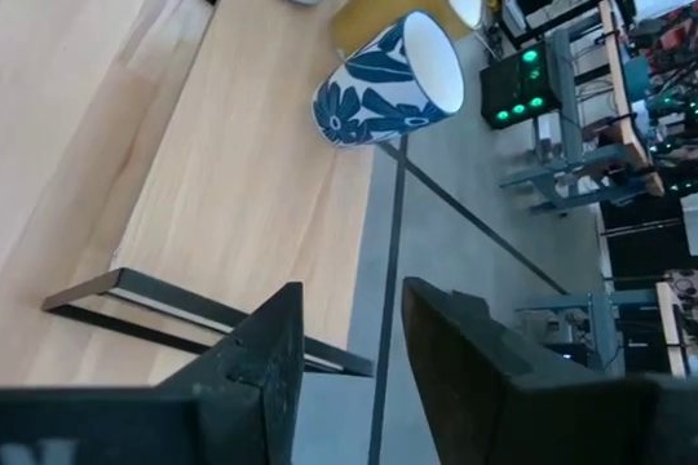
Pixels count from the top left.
Give me the side offset to the yellow mug, measured from the fingertips.
Around 11.6 centimeters to the right.

How far in the gripper's pointing direction does the yellow mug lie beyond the fingertips?
29.7 centimeters.

To get the yellow mug straight ahead of the gripper, up or down in its camera view?
It's up.

